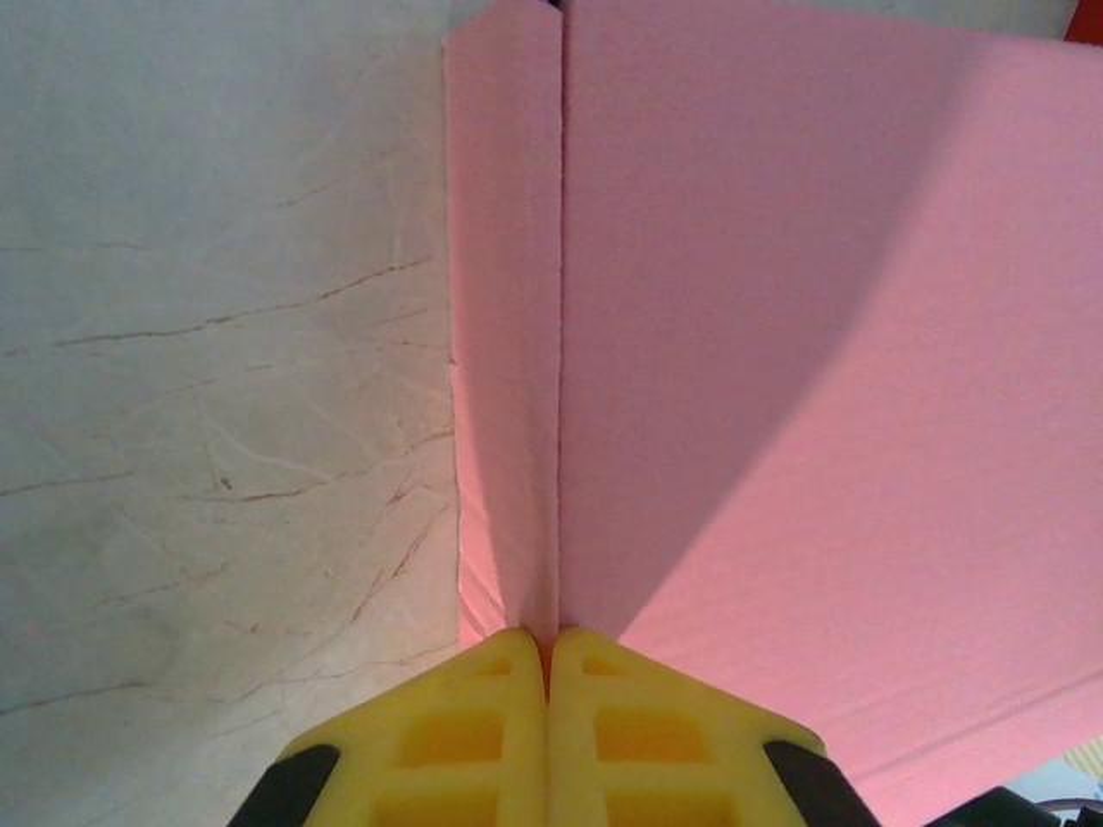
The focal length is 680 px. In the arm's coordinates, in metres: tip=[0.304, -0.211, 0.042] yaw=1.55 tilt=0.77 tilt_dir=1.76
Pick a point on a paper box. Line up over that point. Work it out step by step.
Paper box: at (779, 248)
Going straight down, the gripper lands at: (456, 610)
Error right in the picture ≈ 0.029 m
Error up in the picture ≈ 0.056 m
Picture right, in the arm's axes = (cos(yaw), sin(yaw)) = (cos(1.55), sin(1.55)) = (0.021, 1.000)
Picture up, in the arm's axes = (-sin(yaw), cos(yaw)) = (-1.000, 0.021)
Move = error right × picture right + error up × picture up = 0.029 × (0.021, 1.000) + 0.056 × (-1.000, 0.021) = (-0.055, 0.030) m
Target = tip + move = (0.304, -0.211) + (-0.055, 0.030) = (0.249, -0.181) m
Distance to move = √((-0.055)² + 0.030²) = 0.063 m
Lined up to begin with (within 0.02 m)? 0.063 ≥ 0.02, so no
